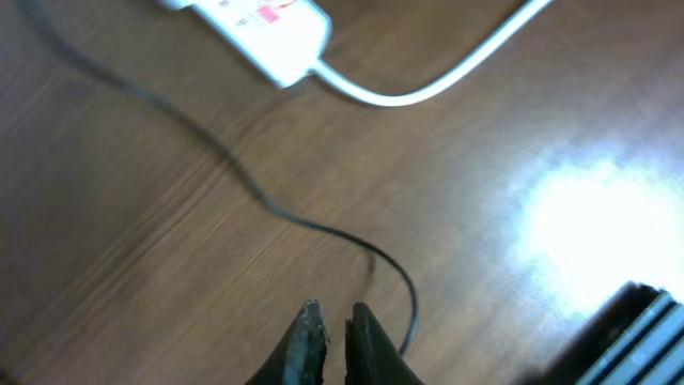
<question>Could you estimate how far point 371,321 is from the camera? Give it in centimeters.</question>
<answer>7.9 centimeters</answer>
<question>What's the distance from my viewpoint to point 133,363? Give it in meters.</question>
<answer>0.308 meters</answer>
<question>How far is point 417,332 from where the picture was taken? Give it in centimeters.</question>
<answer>29.7 centimeters</answer>
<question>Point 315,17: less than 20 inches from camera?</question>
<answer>yep</answer>
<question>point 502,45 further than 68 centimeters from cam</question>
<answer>nope</answer>
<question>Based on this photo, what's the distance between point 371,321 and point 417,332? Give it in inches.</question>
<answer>9.6 inches</answer>
